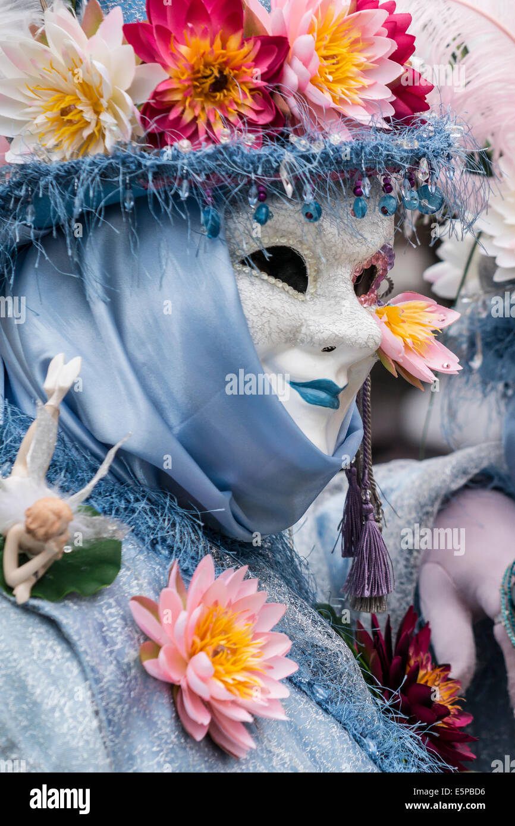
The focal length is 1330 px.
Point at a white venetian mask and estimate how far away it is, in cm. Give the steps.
Location: (311, 308)
Endpoints: (298, 207), (326, 452)
Apparent span = √((326 - 298)² + (452 - 207)²) = 247 px
Physical span ≈ 17.0 cm
Depth = focal length × physical span / apparent span = 1330 × 17.0 / 247 = 91.5 cm
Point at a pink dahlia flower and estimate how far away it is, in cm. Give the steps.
Location: (217, 652)
Endpoints: (176, 563), (254, 747)
Apparent span = √((254 - 176)² + (747 - 563)²) = 200 px
Physical span ≈ 12.5 cm
Depth = focal length × physical span / apparent span = 1330 × 12.5 / 200 = 83.1 cm
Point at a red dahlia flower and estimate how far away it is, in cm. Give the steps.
Location: (417, 686)
Endpoints: (372, 615), (464, 769)
Apparent span = √((464 - 372)² + (769 - 615)²) = 179 px
Physical span ≈ 14.7 cm
Depth = focal length × physical span / apparent span = 1330 × 14.7 / 179 = 109.2 cm
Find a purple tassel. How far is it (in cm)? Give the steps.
Location: (370, 568)
Endpoints: (368, 610), (370, 502)
Apparent span = √((370 - 368)² + (610 - 502)²) = 108 px
Physical span ≈ 8.6 cm
Depth = focal length × physical span / apparent span = 1330 × 8.6 / 108 = 105.9 cm
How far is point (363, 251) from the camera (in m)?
0.938
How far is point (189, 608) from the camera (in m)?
0.833
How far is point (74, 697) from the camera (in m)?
0.787
